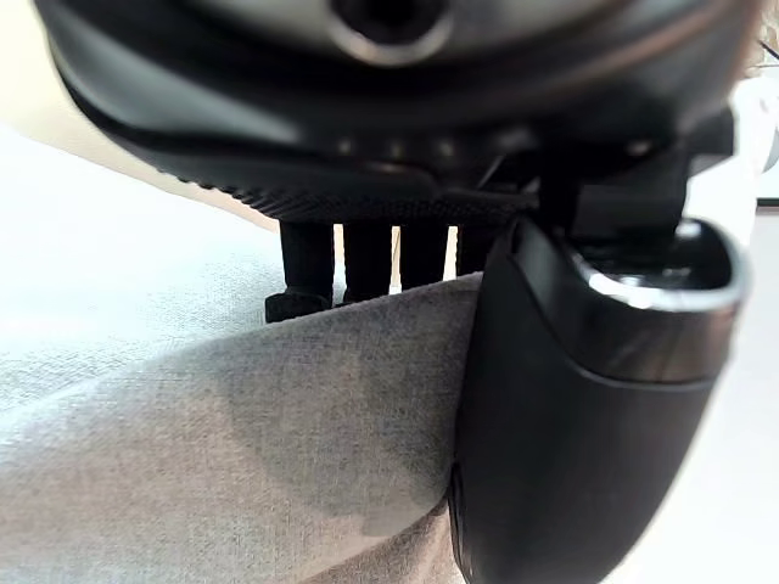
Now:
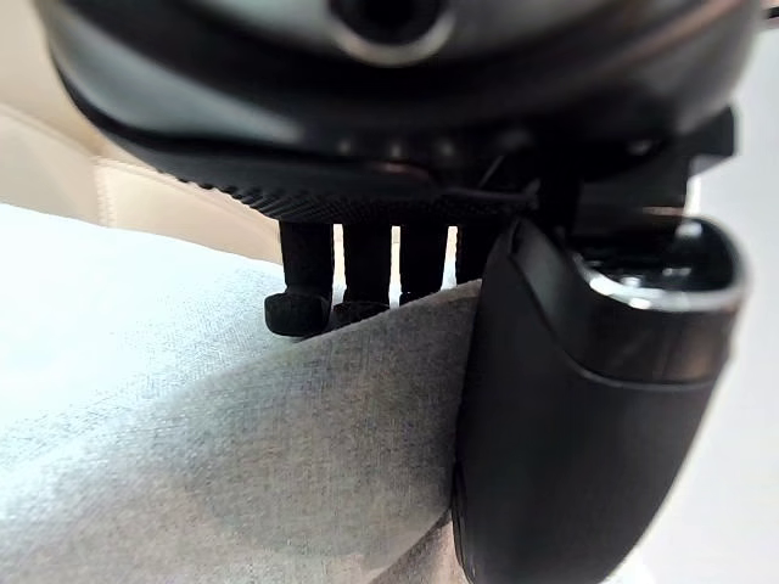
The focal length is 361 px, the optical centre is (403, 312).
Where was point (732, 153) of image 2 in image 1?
on the gripper
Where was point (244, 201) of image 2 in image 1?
on the gripper
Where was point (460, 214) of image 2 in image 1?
on the gripper
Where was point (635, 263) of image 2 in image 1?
on the gripper
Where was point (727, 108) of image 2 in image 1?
on the gripper
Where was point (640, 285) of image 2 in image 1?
on the gripper
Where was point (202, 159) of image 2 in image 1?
on the gripper
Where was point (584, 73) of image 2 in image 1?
on the gripper
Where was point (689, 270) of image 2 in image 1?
on the gripper
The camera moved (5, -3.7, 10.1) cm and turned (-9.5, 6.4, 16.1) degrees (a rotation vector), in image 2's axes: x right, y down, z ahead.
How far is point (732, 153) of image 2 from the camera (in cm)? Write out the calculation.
Match in image 1: it moves with the camera, so can't triangulate
Estimated depth ≈ 4.9 cm
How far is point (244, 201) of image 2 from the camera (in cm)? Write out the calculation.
Match in image 1: it moves with the camera, so can't triangulate
Estimated depth ≈ 7.2 cm
